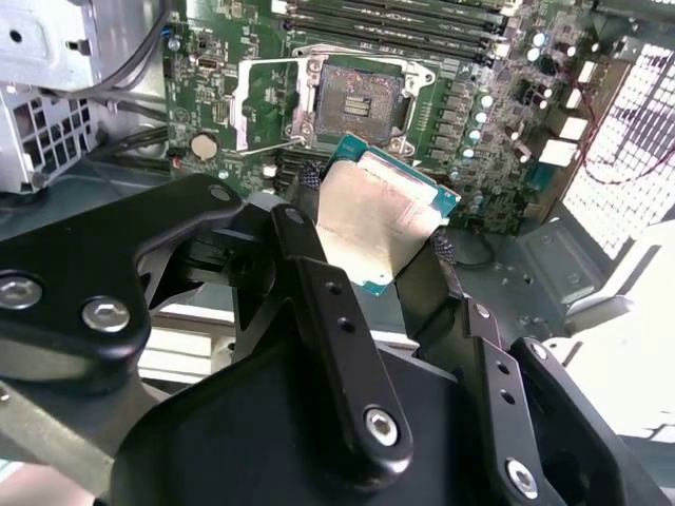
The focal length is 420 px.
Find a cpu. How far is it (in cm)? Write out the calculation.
Position in the image: (381, 212)
Endpoints: (319, 188), (421, 247)
Size in the image = √((421 − 319)² + (247 − 188)²) = 118 px
Physical size ≈ 4.2 cm
Distance from the camera = focal length × physical size ÷ size in the image = 420 × 4.2 ÷ 118 = 14.9 cm
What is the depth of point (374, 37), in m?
0.284
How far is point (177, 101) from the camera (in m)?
0.314
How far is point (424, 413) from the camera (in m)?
0.078
